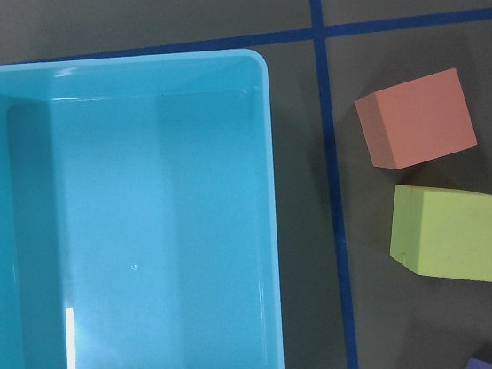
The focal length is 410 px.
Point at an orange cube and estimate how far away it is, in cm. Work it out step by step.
Location: (415, 121)
Endpoints: (404, 82), (427, 160)
Size in the image = √((427 − 404)² + (160 − 82)²) = 81 px
Physical size ≈ 6.0 cm
Depth = focal length × physical size / size in the image = 410 × 6.0 / 81 = 30.4 cm
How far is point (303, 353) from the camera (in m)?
0.369
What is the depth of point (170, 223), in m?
0.366
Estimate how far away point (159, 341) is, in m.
0.369
